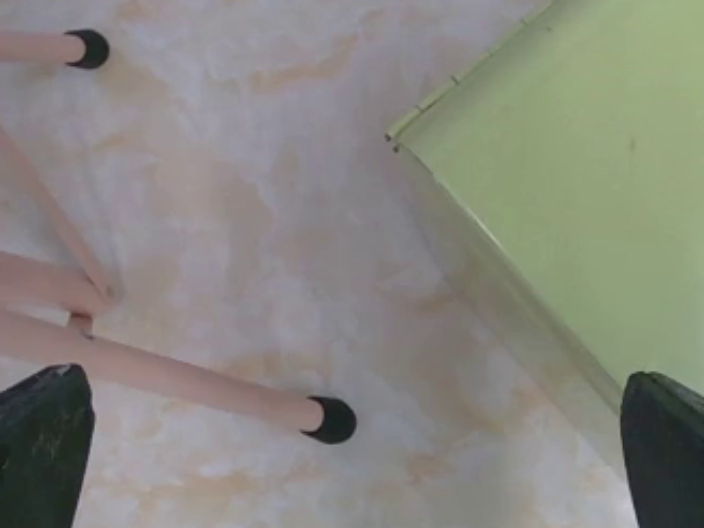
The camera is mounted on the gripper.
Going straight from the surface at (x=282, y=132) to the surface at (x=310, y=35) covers five centimetres.
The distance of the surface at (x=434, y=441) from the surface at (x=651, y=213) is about twenty-one centimetres.
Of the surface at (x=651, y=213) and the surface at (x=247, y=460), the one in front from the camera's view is the surface at (x=651, y=213).
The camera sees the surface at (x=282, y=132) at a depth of forty-five centimetres.
